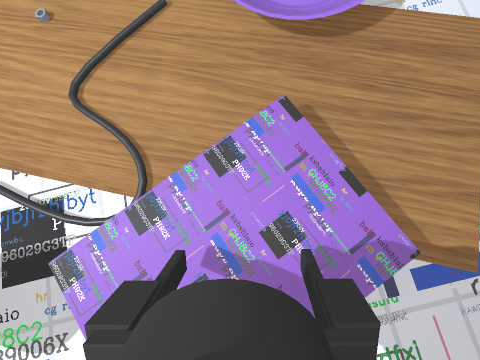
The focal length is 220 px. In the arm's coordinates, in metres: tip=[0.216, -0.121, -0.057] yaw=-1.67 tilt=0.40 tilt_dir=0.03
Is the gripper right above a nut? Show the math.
Nut: at (42, 15)
Where the gripper would land: (245, 255)
Gap right in the picture ≈ -0.194 m
Gap up in the picture ≈ 0.213 m
Picture right, in the arm's axes = (cos(yaw), sin(yaw)) = (cos(-1.67), sin(-1.67)) = (-0.099, -0.995)
Picture up, in the arm's axes = (-sin(yaw), cos(yaw)) = (0.995, -0.099)
Move = gap right × picture right + gap up × picture up = -0.194 × (-0.099, -0.995) + 0.213 × (0.995, -0.099) = (0.231, 0.172) m
Target = tip + move = (0.216, -0.121) + (0.231, 0.172) = (0.447, 0.051) m
Distance to move = √(0.231² + 0.172²) = 0.288 m
Lined up (within 0.02 m)? 0.288 ≥ 0.02, so no
